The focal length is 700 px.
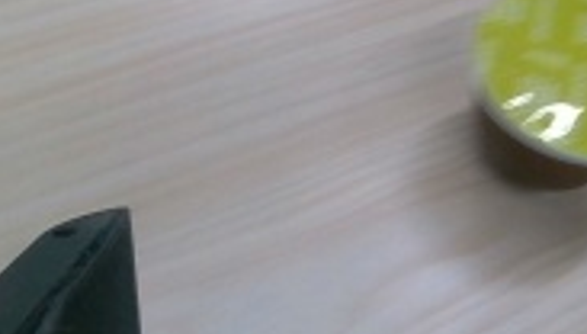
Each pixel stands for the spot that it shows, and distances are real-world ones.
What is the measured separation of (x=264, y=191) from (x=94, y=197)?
0.043 meters

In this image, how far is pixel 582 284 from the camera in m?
0.172

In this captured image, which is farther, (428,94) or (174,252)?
(428,94)

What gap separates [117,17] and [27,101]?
3.7 cm

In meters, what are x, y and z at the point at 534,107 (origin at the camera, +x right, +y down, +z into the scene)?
(0.054, -0.013, 0.156)

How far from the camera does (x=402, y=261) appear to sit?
17.3 cm

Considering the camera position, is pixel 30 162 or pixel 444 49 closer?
pixel 30 162

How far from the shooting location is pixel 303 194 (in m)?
0.181

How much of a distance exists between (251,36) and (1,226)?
0.285 feet

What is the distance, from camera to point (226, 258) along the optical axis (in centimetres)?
17.1

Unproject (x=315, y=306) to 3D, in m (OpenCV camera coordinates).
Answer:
(0.005, 0.034, 0.165)

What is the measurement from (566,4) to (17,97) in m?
0.144

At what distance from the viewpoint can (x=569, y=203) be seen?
0.606 feet

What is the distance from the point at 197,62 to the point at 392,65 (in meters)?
0.057

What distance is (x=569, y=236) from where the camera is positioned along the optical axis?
0.589 ft

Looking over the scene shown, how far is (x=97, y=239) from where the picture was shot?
8.6 cm

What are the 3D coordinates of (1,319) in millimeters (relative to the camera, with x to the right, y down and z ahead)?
(-29, 15, 70)

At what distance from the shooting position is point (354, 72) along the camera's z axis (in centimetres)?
20.3

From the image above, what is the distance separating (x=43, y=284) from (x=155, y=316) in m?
0.089

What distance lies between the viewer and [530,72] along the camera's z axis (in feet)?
0.529
